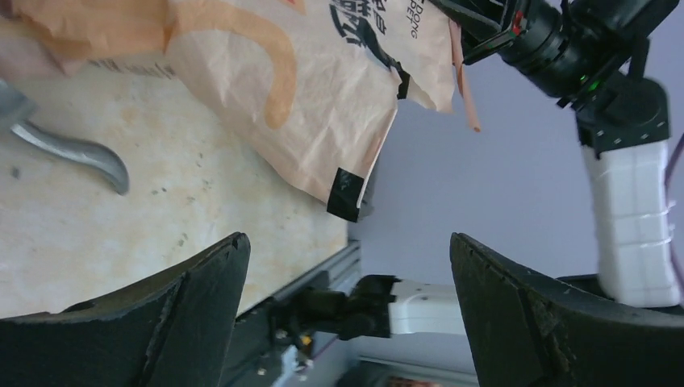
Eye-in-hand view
(1) Without any mirroring error, which side of the gripper does the grey scoop at (72, 153) show up on in the camera image, left or right?
Solution: Left
(2) If the gripper must move away from the grey scoop at (72, 153), should it shift right or left in this view?
Solution: Right
